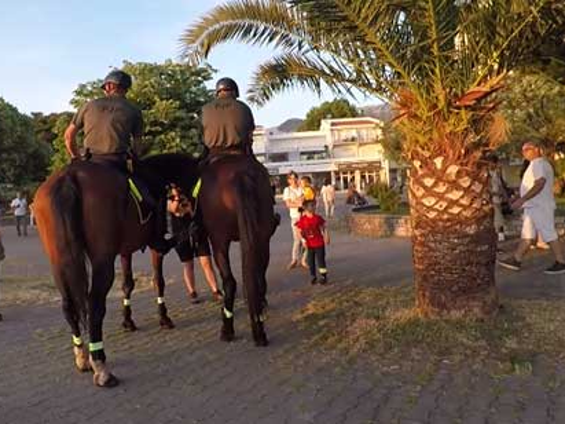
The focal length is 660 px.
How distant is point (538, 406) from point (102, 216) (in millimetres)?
3249

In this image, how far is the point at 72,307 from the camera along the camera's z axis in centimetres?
506

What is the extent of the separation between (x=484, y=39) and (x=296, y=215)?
514 cm

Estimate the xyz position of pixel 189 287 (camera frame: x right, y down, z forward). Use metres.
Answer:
(-1.16, 0.93, 8.18)

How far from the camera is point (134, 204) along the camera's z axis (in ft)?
17.7

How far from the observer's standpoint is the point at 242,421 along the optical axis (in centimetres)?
397

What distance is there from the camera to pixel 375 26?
6.11 meters

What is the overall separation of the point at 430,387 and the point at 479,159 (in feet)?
7.88

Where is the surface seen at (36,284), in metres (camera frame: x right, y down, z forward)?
(-3.90, 1.14, 10.35)

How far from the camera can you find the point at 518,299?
23.6ft

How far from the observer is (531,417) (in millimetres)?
3936

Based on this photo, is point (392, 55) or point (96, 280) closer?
point (96, 280)

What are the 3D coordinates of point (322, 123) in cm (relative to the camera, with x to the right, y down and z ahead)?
(447, -1007, 7585)

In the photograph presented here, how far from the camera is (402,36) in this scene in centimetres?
629

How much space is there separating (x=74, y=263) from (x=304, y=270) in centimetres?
596

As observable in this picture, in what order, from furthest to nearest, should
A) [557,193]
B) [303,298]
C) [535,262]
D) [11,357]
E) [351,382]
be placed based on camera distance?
[557,193], [535,262], [303,298], [11,357], [351,382]

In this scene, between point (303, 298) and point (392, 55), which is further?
point (303, 298)

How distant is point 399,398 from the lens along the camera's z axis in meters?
4.32

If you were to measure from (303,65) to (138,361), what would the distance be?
3.60m

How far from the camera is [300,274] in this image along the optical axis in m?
10.1

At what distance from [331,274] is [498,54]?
4741mm

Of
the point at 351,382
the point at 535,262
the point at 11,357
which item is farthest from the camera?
the point at 535,262

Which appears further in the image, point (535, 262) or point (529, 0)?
point (535, 262)
